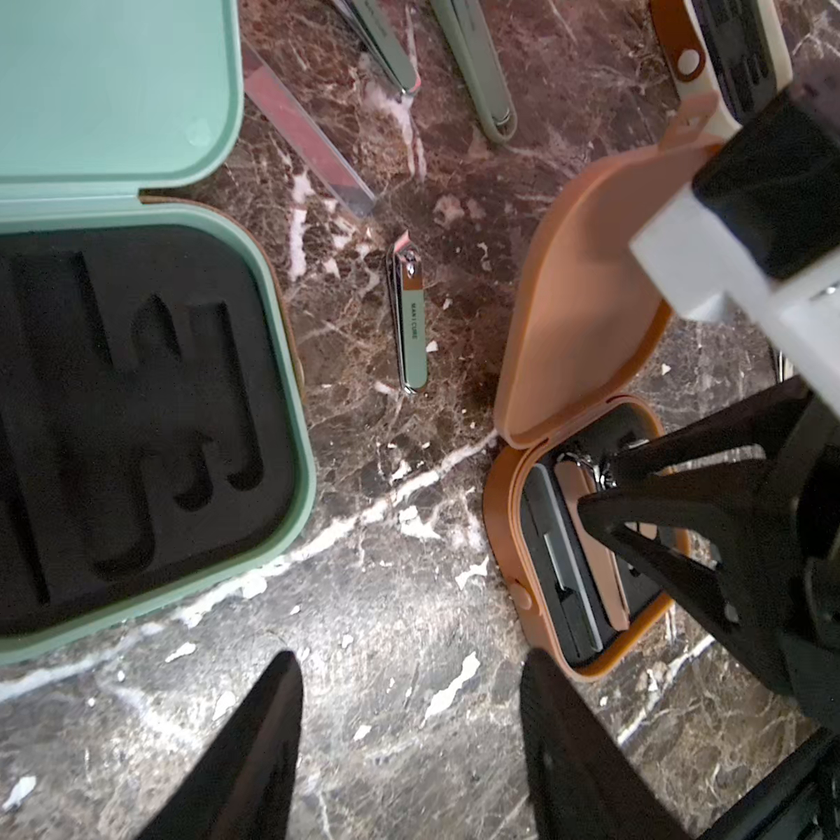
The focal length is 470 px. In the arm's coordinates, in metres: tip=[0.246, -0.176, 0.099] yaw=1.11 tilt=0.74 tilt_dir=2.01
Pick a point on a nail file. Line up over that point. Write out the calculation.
Nail file: pixel (267, 92)
Where the gripper would land: (289, 576)
Offset right in the image ~ -0.012 m
Offset up in the image ~ 0.167 m
Image right, in the arm's axes = (cos(yaw), sin(yaw)) = (cos(1.11), sin(1.11)) = (0.445, 0.896)
Image up, in the arm's axes = (-sin(yaw), cos(yaw)) = (-0.896, 0.445)
Move = offset right * image right + offset up * image up = -0.012 * (0.445, 0.896) + 0.167 * (-0.896, 0.445) = (-0.155, 0.064) m
New position = tip + move = (0.246, -0.176) + (-0.155, 0.064) = (0.091, -0.112) m
Distance to move = sqrt((-0.155)**2 + 0.064**2) = 0.168 m
Lined up before moving (within 0.02 m)? 0.168 >= 0.02, so no
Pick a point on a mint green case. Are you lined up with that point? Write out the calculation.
Mint green case: pixel (43, 106)
Where the gripper would land: (289, 576)
Offset right in the image ~ -0.073 m
Offset up in the image ~ 0.125 m
Image right, in the arm's axes = (cos(yaw), sin(yaw)) = (cos(1.11), sin(1.11)) = (0.445, 0.896)
Image up, in the arm's axes = (-sin(yaw), cos(yaw)) = (-0.896, 0.445)
Move = offset right * image right + offset up * image up = -0.073 * (0.445, 0.896) + 0.125 * (-0.896, 0.445) = (-0.144, -0.010) m
New position = tip + move = (0.246, -0.176) + (-0.144, -0.010) = (0.102, -0.186) m
Distance to move = sqrt((-0.144)**2 + (-0.010)**2) = 0.144 m
Lined up (within 0.02 m)? 0.144 >= 0.02, so no
